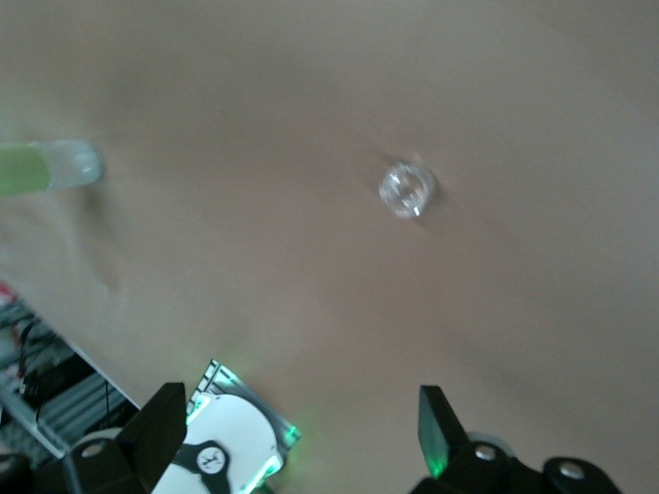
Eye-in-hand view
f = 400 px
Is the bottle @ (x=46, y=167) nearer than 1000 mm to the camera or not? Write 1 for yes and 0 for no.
1
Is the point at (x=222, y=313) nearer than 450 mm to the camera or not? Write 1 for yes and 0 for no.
0
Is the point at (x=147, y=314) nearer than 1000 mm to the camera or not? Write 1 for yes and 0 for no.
1
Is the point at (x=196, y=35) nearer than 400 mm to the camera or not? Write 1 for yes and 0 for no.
0
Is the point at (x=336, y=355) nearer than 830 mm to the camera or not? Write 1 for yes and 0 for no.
1
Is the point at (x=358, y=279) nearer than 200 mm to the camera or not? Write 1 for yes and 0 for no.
0
